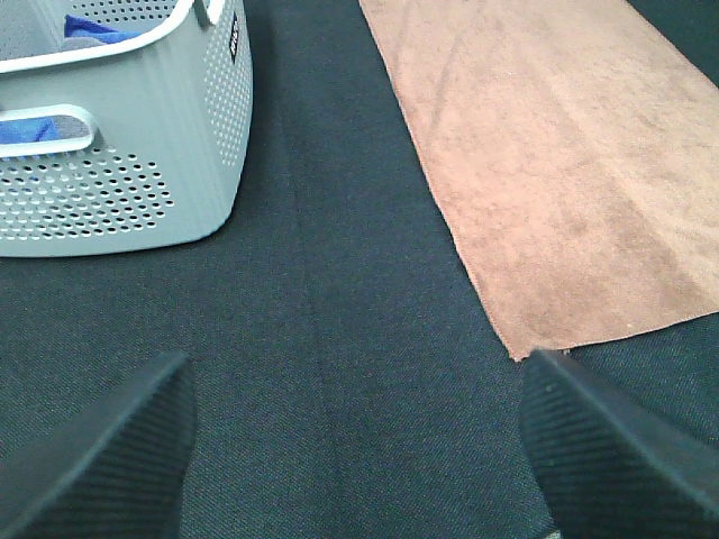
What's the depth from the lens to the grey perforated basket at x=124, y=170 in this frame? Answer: Approximately 39.5 centimetres
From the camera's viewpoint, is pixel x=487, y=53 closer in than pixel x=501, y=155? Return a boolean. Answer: False
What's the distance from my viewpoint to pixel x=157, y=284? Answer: Approximately 44.0 centimetres
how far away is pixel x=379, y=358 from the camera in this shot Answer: Approximately 39.0 centimetres
